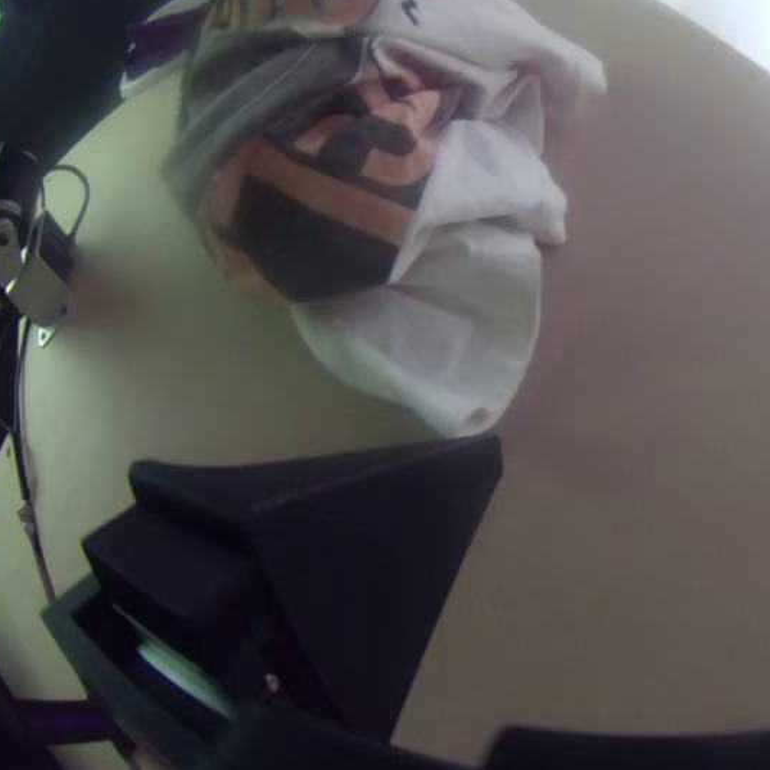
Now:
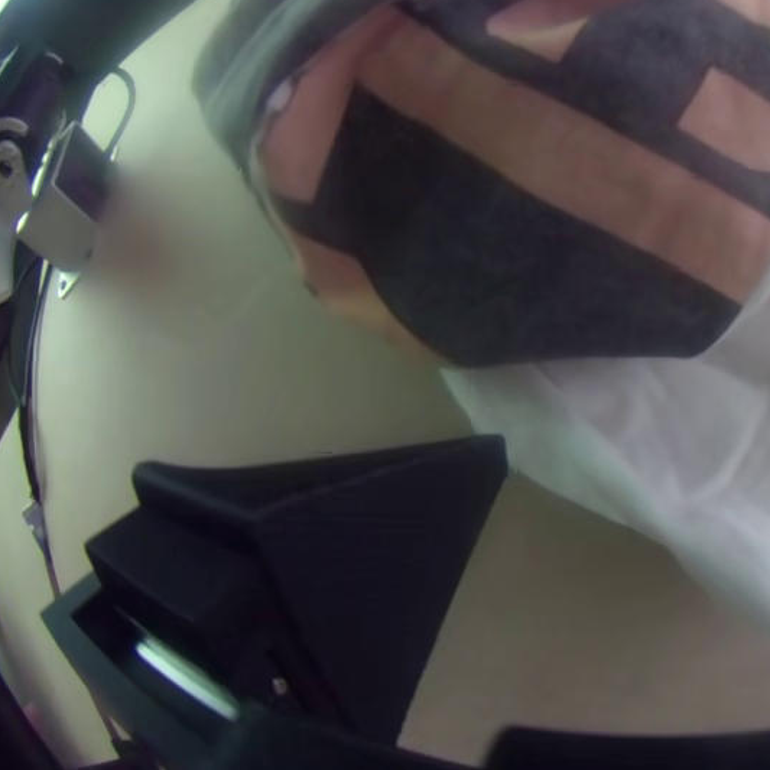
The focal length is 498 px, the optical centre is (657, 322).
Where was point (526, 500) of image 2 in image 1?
[346, 400]
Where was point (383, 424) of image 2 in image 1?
[271, 372]
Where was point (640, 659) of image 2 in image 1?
hidden
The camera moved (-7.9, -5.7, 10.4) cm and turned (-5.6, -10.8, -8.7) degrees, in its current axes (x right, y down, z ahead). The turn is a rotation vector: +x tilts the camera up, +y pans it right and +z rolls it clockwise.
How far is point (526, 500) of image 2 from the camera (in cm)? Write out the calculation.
In image 1: (346, 400)
Lens distortion: too large to triangulate
Estimated depth ~ 13.9 cm
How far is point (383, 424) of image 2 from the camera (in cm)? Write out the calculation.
In image 1: (271, 372)
Lens distortion: too large to triangulate
Estimated depth ~ 14.3 cm
